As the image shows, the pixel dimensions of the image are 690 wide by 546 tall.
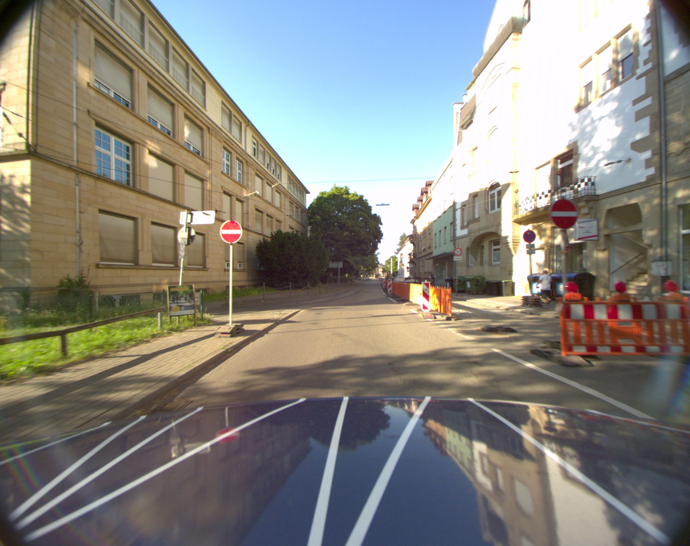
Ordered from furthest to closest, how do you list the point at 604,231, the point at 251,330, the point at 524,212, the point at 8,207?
the point at 524,212, the point at 604,231, the point at 8,207, the point at 251,330

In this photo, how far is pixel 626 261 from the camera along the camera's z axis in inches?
435

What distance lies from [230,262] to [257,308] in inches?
411

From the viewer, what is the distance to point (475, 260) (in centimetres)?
1991

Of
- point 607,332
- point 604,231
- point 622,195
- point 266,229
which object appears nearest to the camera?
point 607,332

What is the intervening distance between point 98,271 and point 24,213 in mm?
3010

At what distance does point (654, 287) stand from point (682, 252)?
146 cm

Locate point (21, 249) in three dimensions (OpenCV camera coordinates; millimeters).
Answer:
(-12019, -967, 8955)

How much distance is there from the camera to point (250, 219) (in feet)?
79.0

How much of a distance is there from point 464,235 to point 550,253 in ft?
27.8

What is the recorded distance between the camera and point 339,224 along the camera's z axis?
37308 millimetres

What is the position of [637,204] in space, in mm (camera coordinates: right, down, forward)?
(11646, -2819, 9673)

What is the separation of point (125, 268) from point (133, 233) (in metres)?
2.00

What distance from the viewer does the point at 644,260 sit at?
36.3 ft

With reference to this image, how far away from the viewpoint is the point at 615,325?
416 cm

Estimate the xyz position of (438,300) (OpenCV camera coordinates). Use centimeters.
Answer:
(351, 94, 920)

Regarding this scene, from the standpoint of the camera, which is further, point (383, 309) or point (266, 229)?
point (266, 229)

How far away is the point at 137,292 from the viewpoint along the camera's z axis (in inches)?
502

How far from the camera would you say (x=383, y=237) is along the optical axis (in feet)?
151

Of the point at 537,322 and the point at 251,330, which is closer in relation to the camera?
the point at 251,330

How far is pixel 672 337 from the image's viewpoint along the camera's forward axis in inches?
159

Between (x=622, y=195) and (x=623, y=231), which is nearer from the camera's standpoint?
(x=622, y=195)

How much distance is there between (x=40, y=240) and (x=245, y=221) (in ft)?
48.6
